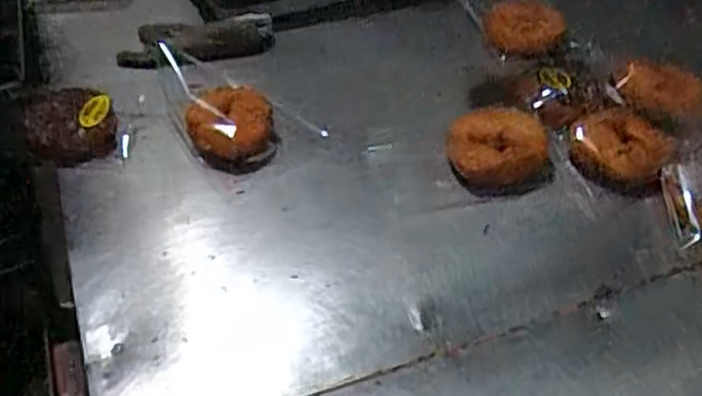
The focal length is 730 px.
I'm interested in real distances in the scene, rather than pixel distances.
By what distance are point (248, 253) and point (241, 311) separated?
69mm

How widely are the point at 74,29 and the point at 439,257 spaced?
658 millimetres

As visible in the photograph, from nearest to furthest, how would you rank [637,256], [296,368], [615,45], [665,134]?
1. [296,368]
2. [637,256]
3. [665,134]
4. [615,45]

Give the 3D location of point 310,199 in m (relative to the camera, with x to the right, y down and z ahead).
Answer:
(-0.040, 0.001, 0.723)

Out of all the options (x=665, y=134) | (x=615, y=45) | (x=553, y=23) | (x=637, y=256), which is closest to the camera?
(x=637, y=256)

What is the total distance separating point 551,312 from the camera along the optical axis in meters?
0.617

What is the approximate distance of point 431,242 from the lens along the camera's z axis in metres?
0.673

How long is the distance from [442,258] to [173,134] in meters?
0.327

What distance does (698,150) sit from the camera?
2.307 feet

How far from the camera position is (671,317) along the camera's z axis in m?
0.604

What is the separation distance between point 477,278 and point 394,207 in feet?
0.367

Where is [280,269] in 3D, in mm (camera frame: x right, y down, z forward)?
(-63, 64, 644)

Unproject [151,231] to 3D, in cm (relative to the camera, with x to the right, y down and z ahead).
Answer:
(-19.1, 3.2, 69.6)

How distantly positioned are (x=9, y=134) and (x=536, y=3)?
62.4cm

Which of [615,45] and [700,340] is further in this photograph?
[615,45]

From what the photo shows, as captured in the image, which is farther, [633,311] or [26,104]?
[26,104]

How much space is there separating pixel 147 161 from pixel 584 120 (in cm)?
45.8

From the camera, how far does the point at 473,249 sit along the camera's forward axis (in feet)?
2.191

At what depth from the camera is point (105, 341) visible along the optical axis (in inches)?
23.07

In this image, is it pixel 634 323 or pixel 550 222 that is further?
pixel 550 222

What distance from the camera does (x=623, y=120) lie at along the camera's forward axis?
2.401 feet

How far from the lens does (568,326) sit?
1.993 feet

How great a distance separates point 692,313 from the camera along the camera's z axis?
0.604 meters
